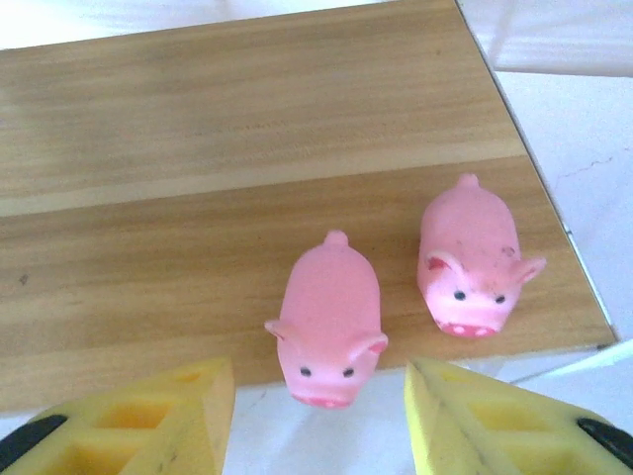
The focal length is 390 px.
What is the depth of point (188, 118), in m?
0.18
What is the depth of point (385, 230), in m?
0.15
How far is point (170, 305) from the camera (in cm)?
13.9
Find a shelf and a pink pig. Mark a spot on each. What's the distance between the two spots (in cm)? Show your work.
Shelf: at (198, 129), depth ≈ 18.0 cm
Pink pig: at (331, 317), depth ≈ 10.7 cm
Gap in the image plane ≈ 9.3 cm
Depth gap = 18.0 − 10.7 = 7.3 cm
Distance = √(gap in the image plane² + depth gap²) = √(9.3² + 7.3²) = 11.8 cm
